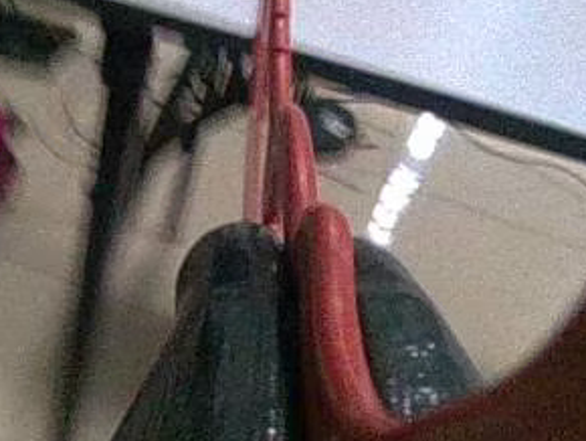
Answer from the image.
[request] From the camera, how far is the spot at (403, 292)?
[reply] 7.9 cm.
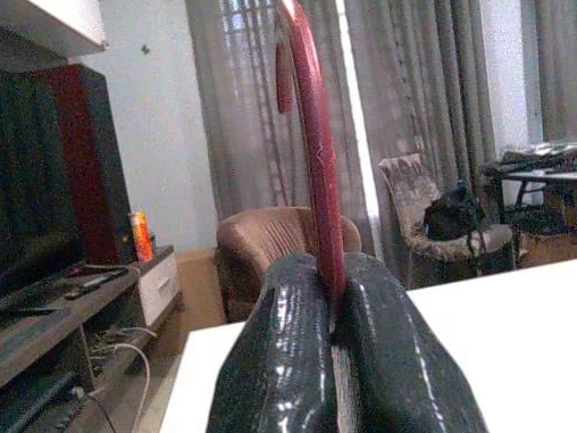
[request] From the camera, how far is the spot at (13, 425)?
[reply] 97.2 cm.
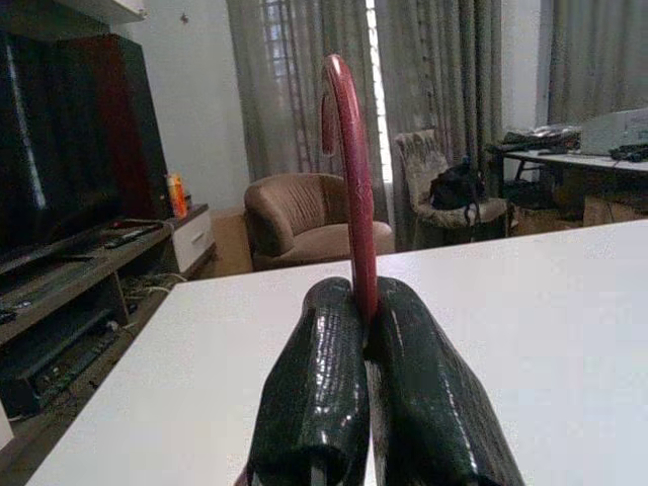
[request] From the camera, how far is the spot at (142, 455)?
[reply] 34.7 cm.
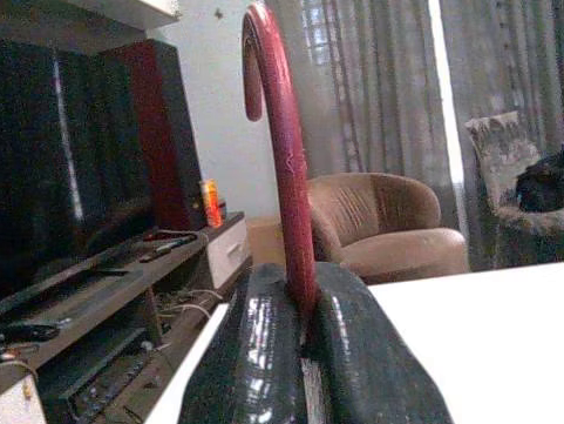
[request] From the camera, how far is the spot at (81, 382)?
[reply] 111.4 cm.
